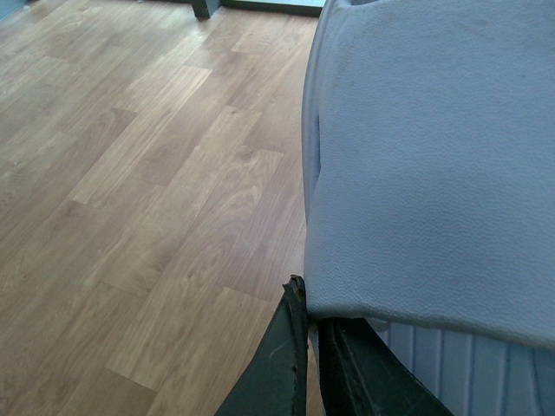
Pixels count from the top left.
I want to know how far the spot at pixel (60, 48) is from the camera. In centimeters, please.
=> 125 centimeters
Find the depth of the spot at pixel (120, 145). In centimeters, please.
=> 89 centimeters
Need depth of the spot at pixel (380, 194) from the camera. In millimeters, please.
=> 75 millimeters
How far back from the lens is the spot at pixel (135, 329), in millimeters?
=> 605 millimeters
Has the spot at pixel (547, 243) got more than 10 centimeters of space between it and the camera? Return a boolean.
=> false
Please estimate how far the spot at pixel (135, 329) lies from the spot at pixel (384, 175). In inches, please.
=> 25 inches
